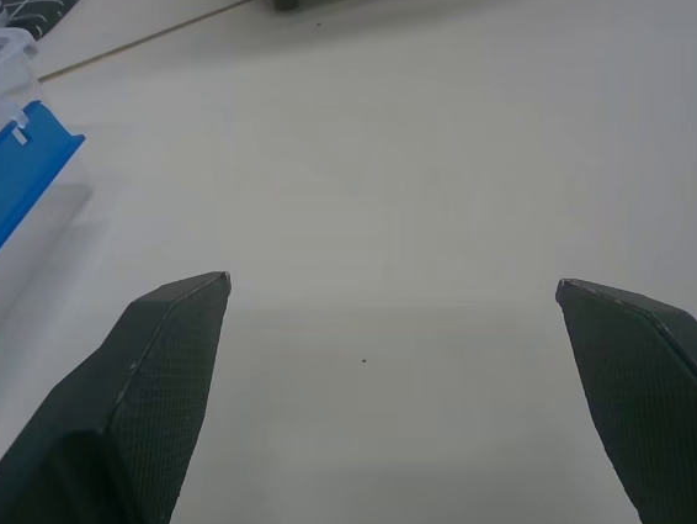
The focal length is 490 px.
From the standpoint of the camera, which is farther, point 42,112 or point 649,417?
point 42,112

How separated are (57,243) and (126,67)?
0.536 ft

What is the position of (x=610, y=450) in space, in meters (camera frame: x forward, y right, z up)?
(0.078, 0.043, -0.031)

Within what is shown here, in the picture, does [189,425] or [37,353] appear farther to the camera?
[37,353]

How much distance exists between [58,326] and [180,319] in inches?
4.40

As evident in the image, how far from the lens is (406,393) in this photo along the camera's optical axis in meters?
0.12

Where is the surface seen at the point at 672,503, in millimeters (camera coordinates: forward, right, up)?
(64, 44, -33)

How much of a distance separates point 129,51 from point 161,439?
0.33 metres

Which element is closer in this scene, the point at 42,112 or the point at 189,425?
the point at 189,425

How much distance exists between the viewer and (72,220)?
0.665 ft

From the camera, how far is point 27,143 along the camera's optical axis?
6.71 inches

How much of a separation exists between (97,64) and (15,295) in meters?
0.20

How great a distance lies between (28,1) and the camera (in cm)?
39.1

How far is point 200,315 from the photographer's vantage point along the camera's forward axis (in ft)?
0.28

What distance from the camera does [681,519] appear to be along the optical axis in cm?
6.2

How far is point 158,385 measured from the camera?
68 mm

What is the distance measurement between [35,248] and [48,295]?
1.25 inches

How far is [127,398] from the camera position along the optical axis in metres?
0.06

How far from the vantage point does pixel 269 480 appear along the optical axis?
94mm

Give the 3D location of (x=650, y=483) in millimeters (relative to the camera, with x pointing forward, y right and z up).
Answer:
(68, 44, -32)
